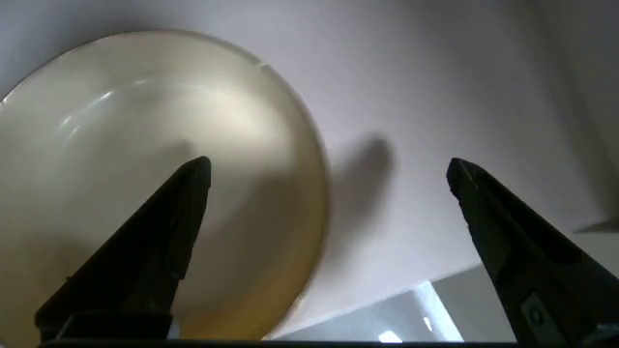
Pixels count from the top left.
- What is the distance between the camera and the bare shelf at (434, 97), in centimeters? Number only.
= 16.1
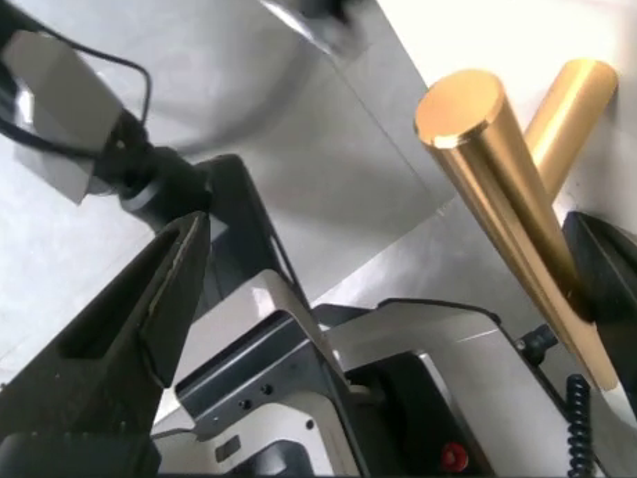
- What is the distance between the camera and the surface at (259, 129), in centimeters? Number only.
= 67.2
